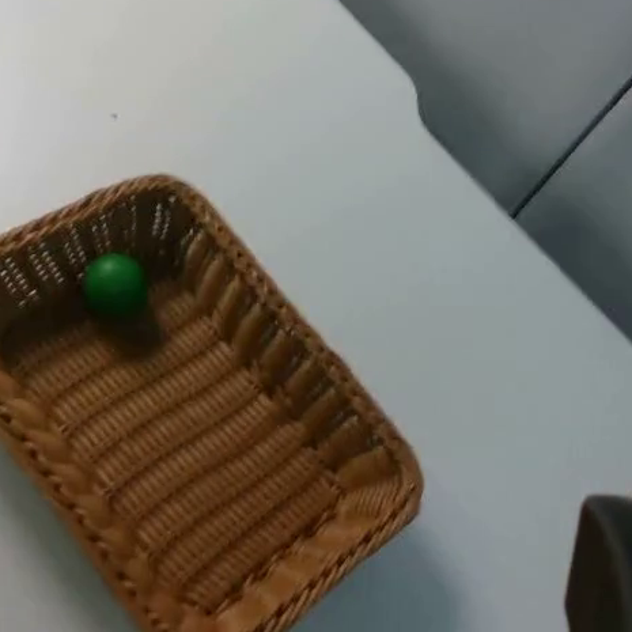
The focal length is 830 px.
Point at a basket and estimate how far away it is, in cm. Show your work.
Pixel: (165, 185)
Endpoints: (33, 221), (321, 596)
Apparent size = √((321 − 33)² + (596 − 221)²) = 473 px
Real size ≈ 29.4 cm
Distance from the camera = focal length × real size / apparent size = 830 × 29.4 / 473 = 51.6 cm
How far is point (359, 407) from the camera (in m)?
0.529
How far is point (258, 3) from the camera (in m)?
0.743
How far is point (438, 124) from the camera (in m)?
0.837
